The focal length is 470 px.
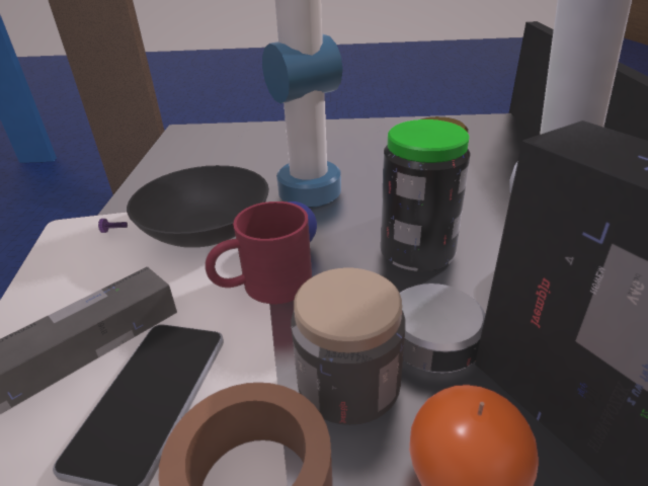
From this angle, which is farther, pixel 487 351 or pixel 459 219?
pixel 459 219

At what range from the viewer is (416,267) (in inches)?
19.99

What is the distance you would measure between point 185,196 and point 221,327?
0.251 meters

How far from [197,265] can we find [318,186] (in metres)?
0.190

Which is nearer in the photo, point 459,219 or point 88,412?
point 88,412

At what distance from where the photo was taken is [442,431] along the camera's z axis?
0.283 metres

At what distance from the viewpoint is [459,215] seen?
0.489m

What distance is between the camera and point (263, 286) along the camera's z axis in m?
0.471

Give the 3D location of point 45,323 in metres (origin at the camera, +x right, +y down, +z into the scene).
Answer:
(-0.248, 0.072, 0.418)

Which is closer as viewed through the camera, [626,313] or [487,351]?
[626,313]

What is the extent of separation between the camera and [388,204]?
1.607 feet

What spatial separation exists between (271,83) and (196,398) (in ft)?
1.245

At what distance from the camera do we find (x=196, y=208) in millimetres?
641

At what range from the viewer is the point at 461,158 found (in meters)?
0.451

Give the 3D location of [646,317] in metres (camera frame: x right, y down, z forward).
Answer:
(0.177, 0.041, 0.258)

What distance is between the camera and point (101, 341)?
42.7cm

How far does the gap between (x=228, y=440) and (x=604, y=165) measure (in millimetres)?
305
